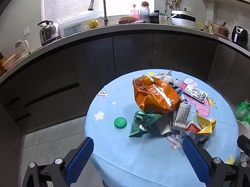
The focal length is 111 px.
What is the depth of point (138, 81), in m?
0.32
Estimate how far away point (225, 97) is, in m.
1.23
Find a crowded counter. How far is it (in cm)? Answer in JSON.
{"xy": [142, 29], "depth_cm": 71.0}
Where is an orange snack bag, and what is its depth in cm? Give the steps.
Pixel: (156, 94)
Edge pixels: (134, 92), (180, 98)
Size in pixels = sqrt((180 - 134)^2 + (98 - 92)^2) = 46 px
Real size: about 13.0 cm
Depth = focal length * real size / size in pixels = 111 * 13.0 / 46 = 31.4 cm
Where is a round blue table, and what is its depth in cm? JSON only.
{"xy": [142, 158], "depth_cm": 24.2}
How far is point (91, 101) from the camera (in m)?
0.99
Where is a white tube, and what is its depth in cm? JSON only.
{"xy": [181, 116], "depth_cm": 27.6}
